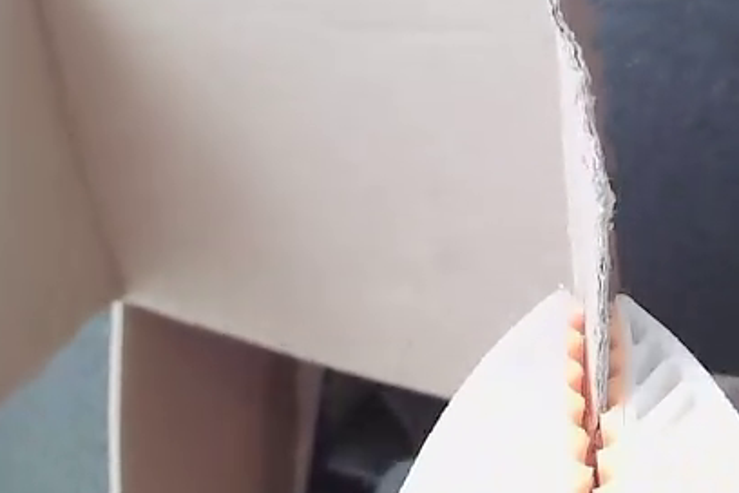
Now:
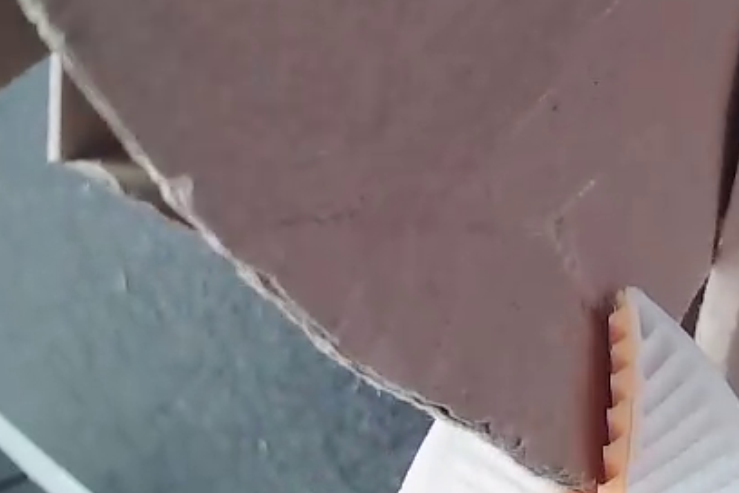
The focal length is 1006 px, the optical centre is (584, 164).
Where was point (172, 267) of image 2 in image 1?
out of view
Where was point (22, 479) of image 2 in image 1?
out of view
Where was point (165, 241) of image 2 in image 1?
out of view
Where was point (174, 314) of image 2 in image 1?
out of view
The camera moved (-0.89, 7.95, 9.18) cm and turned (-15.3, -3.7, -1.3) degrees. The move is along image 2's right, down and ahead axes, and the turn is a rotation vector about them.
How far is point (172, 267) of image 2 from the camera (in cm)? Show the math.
Same point in image 1: out of view, so can't triangulate
Estimated depth ≈ 33.4 cm
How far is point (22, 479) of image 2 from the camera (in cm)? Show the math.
Same point in image 1: out of view, so can't triangulate
Estimated depth ≈ 43.9 cm
